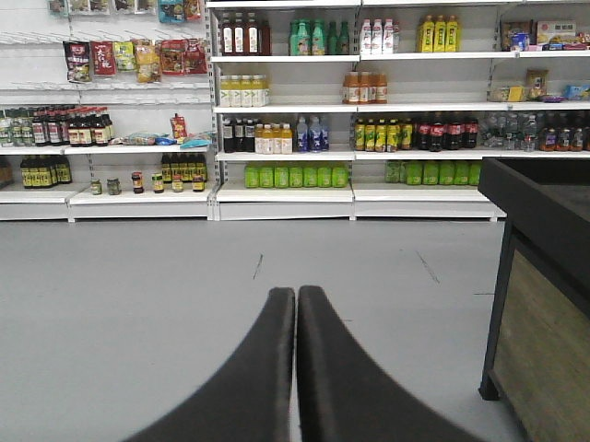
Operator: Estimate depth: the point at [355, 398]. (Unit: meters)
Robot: Approx. 0.07 m
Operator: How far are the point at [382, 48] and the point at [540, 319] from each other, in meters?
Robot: Approx. 1.99 m
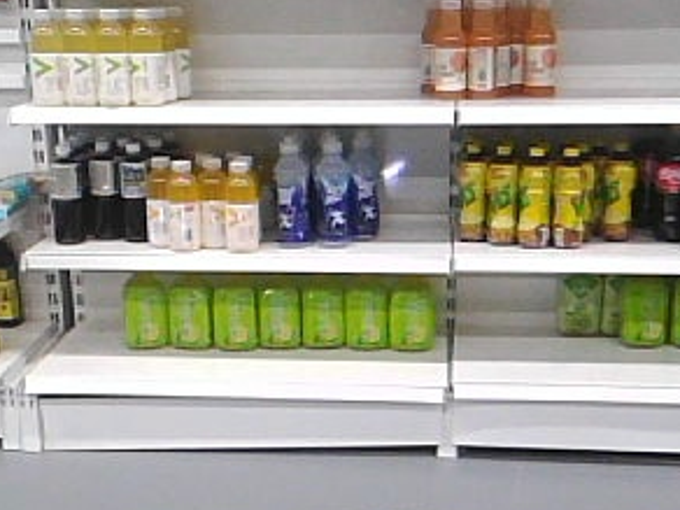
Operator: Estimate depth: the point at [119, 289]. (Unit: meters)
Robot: Approx. 2.68 m
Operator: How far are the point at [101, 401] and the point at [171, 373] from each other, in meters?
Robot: Approx. 0.15 m
